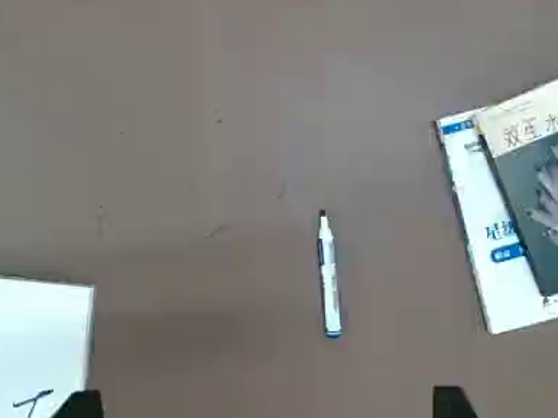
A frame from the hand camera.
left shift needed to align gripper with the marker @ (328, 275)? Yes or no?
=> No.
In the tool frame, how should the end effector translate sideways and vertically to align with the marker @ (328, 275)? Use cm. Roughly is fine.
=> 3 right and 8 down
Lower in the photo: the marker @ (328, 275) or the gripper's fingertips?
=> The gripper's fingertips.
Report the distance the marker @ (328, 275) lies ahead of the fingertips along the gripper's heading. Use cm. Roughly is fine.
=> 43
